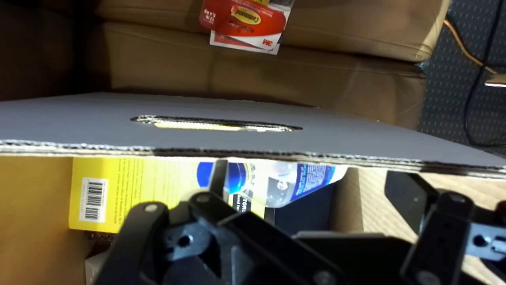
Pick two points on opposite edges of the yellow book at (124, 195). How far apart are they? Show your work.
True size ~ 11.7 cm
Edge pixels: (70, 195), (180, 196)
Size in pixels = sqrt((180 - 70)**2 + (196 - 195)**2) = 110 px
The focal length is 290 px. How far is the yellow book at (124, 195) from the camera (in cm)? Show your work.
Distance = focal length * true size / size in pixels = 290 * 11.7 / 110 = 30.8 cm
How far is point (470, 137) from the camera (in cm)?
104.8
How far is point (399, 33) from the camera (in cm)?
41.4
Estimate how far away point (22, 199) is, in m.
0.235
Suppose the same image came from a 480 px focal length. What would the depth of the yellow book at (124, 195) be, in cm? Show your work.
Distance = focal length * true size / size in pixels = 480 * 11.7 / 110 = 51.1 cm
